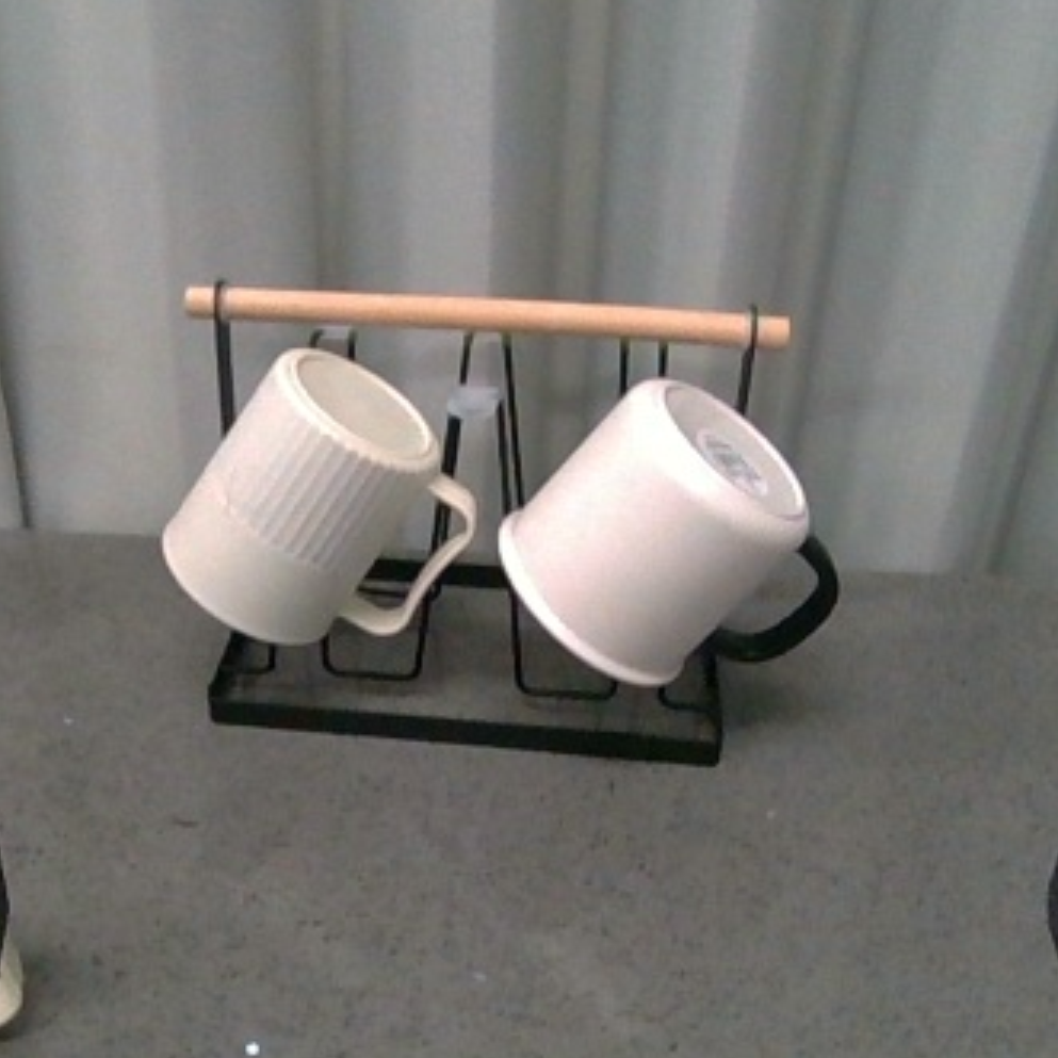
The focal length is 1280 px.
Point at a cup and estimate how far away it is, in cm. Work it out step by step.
Pixel: (327, 455)
Opposite edges: (250, 635), (406, 401)
Apparent size = √((406 − 250)² + (635 − 401)²) = 281 px
True size ≈ 11.4 cm
Distance = focal length × true size / apparent size = 1280 × 11.4 / 281 = 51.9 cm
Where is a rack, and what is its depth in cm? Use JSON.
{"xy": [471, 679], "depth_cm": 59.1}
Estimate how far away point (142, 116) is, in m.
0.591
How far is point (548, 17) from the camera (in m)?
0.585
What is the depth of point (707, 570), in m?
0.467
